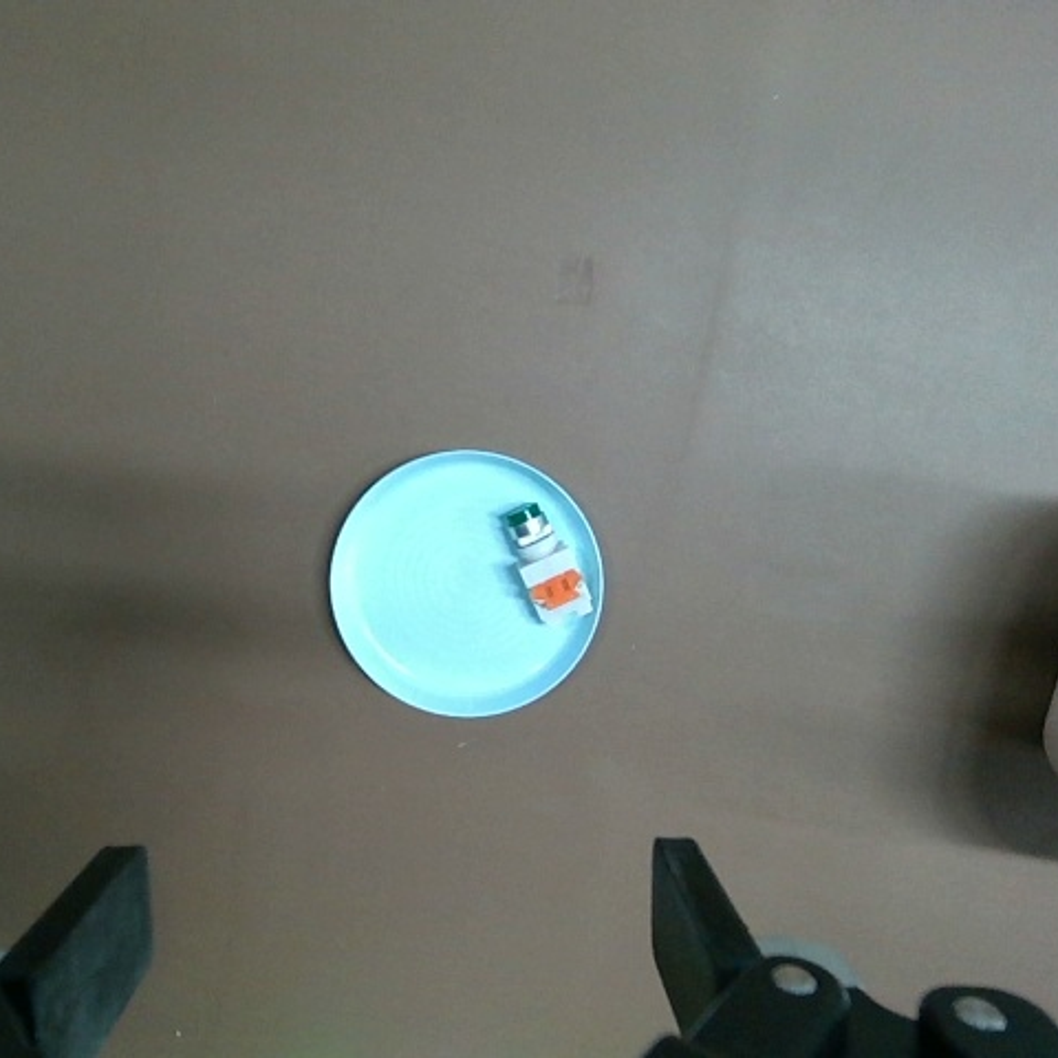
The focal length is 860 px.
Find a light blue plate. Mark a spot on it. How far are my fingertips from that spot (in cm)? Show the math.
Where the fingertips would meet: pixel (406, 861), depth ≈ 16.4 cm
Light blue plate: pixel (435, 616), depth ≈ 59.5 cm
Forward = object depth - fingertip depth = 59.5 - 16.4 = 43.1 cm
Right of the fingertips ≈ -0.7 cm
Down from the fingertips ≈ -0.8 cm
Total distance = sqrt(forward^2 + right^2 + down^2) = sqrt(43.1^2 + (-0.7)^2 + (-0.8)^2) = 43.1 cm
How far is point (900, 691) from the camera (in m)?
0.59
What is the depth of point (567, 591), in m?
0.56
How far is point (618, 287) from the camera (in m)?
0.56
